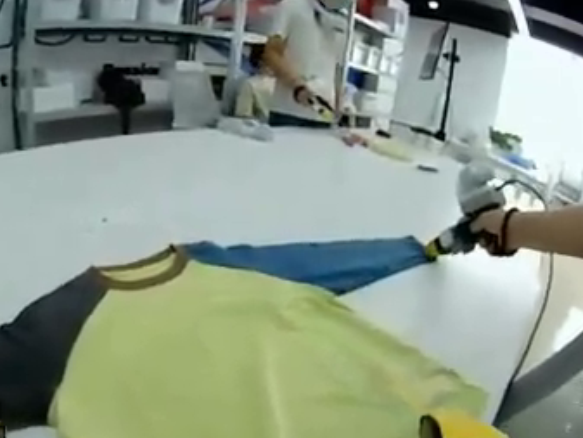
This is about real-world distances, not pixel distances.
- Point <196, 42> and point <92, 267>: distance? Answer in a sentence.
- In the real scene, point <196, 42> and point <92, 267> are separated by 120.6 inches, point to point.
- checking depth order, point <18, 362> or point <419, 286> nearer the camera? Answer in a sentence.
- In the comparison between point <18, 362> and point <419, 286>, the closer to the camera is point <18, 362>.
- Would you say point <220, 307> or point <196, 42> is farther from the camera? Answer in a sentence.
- Given point <220, 307> and point <196, 42>, the farther one from the lens is point <196, 42>.
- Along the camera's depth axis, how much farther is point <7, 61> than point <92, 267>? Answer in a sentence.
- Subtracting the depth of point <92, 267> from that of point <7, 61> gives 54.4 inches.
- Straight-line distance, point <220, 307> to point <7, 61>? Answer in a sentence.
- Going straight from point <220, 307> to point <7, 61> covers 101.4 inches.
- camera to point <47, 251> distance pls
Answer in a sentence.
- The range from the camera to point <47, 251> is 16.5 inches.
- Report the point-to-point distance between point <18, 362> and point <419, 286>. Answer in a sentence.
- Point <18, 362> and point <419, 286> sit about 20.9 inches from each other.
